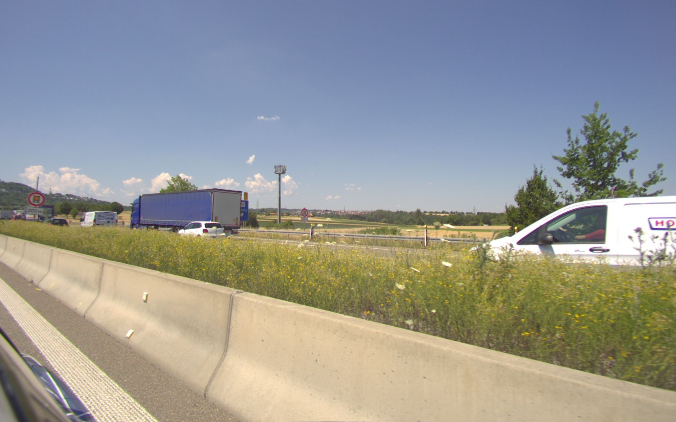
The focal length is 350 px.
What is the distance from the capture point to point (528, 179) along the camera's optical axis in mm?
21771

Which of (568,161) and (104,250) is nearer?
(104,250)

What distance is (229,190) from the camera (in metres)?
26.5

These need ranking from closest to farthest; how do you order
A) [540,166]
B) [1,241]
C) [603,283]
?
[603,283], [1,241], [540,166]

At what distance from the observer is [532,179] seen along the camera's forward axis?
72.4 ft

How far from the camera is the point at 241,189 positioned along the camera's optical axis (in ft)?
88.7

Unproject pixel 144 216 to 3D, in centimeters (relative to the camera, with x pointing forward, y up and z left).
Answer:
(3518, -62, 1887)

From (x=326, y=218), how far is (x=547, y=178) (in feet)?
72.2

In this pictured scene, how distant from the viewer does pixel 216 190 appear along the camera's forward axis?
25.9 meters

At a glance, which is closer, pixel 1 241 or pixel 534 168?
pixel 1 241

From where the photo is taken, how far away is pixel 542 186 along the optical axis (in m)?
21.4

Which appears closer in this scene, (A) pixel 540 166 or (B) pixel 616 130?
(B) pixel 616 130

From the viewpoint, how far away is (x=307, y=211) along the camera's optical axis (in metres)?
31.4

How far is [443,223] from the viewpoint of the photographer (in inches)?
91.0

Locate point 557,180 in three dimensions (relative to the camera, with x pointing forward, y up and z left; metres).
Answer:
(19.62, 1.58, -12.53)

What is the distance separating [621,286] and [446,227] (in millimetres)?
1110

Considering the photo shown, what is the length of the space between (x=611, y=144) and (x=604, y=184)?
2558 millimetres

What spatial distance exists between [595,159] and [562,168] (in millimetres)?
2061

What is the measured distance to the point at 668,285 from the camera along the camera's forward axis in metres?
2.16

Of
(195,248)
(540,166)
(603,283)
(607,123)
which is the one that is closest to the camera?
(603,283)

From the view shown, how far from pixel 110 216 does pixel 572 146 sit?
1450 inches

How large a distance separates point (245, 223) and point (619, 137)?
24.1 meters

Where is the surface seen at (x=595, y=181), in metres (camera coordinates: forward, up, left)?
(19.36, 1.50, -14.48)
